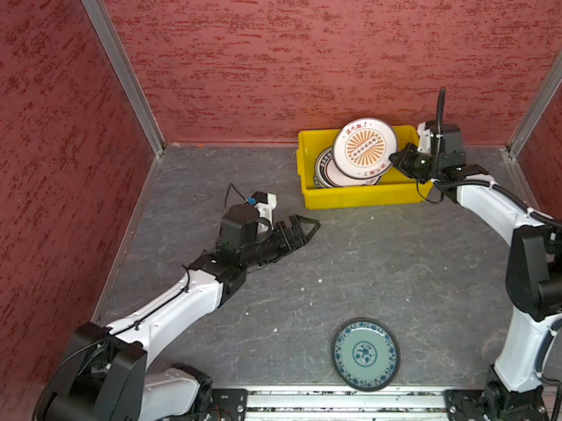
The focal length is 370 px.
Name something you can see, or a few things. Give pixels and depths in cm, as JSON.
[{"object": "teal patterned small plate", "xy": [366, 351], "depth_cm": 82.7}]
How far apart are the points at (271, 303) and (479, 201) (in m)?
0.536
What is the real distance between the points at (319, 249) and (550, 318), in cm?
56.6
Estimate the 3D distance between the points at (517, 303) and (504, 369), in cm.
17.3
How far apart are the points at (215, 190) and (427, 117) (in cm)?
70.6
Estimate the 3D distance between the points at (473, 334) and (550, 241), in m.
0.396
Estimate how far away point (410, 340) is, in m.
0.847
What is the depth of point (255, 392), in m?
0.787
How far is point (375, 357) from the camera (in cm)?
81.9
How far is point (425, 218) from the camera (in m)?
1.076
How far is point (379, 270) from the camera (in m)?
0.964
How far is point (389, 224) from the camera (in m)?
1.057
